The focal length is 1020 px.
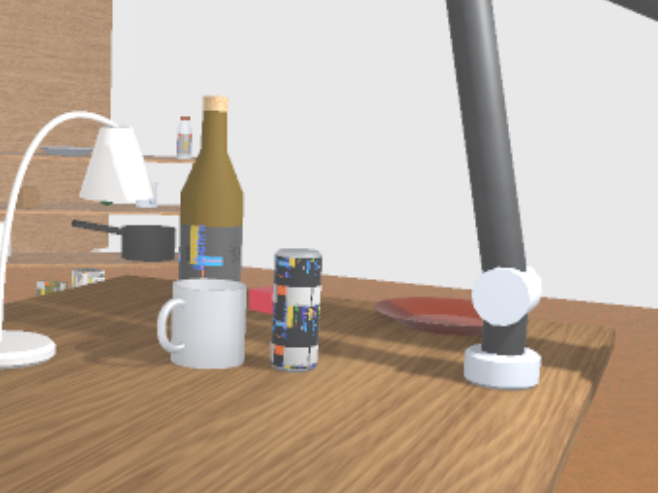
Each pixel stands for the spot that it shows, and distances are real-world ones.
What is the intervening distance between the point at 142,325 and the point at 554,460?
2.120 feet

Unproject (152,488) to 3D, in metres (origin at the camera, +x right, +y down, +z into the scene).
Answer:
(-0.133, 0.182, 0.759)

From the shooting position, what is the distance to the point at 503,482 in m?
0.82

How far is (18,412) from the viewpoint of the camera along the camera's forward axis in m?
0.93

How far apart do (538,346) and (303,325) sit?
1.225ft

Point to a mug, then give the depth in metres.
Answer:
[204,323], 1.124 metres

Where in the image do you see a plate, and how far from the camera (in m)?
(433,313), 1.514 m

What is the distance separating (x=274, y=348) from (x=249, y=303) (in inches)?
14.21

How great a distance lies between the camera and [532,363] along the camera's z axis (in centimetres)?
111.3

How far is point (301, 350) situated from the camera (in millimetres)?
1131

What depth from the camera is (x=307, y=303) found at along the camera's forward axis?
1126 millimetres

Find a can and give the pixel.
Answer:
[296, 309]

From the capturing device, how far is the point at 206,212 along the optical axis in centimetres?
119.3

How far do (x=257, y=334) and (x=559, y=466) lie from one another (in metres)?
0.52

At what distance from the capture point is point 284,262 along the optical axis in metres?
1.12

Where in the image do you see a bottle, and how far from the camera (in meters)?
[212,204], 1.192 meters

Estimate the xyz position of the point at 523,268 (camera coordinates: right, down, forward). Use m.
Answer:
(0.209, 0.025, 1.118)

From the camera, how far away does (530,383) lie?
111.6 cm
